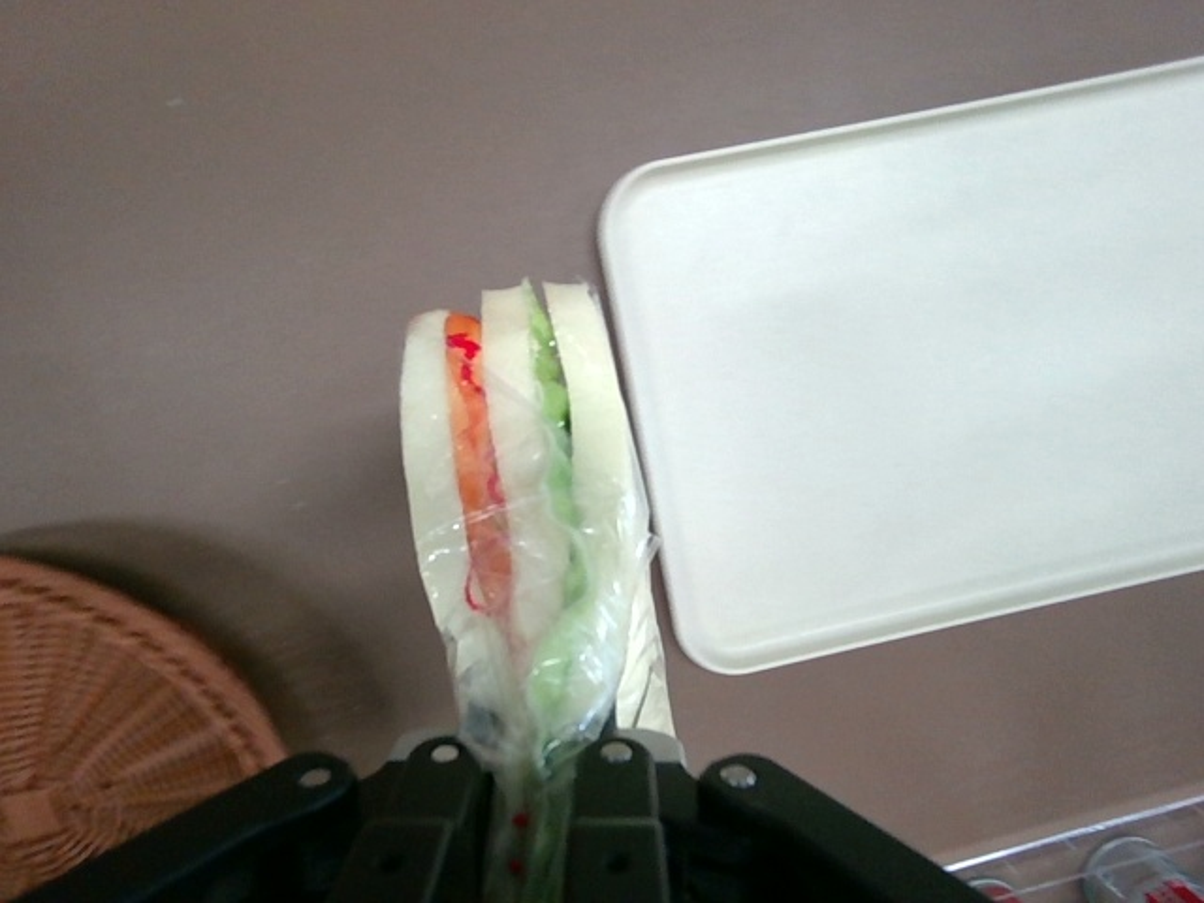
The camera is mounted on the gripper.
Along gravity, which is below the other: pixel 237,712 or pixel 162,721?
Pixel 162,721.

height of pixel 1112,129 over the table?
0.0 centimeters.

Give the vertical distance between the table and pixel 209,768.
1.6 centimeters.

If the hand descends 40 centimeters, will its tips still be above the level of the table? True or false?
False.

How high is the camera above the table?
37.2 centimeters.

